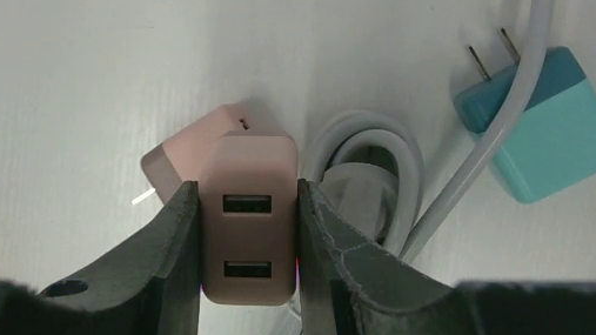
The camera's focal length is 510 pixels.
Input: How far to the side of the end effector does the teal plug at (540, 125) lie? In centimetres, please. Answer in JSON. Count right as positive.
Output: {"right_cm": 10.1}
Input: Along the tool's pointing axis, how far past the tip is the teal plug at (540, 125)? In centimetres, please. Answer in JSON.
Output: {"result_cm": 3.2}
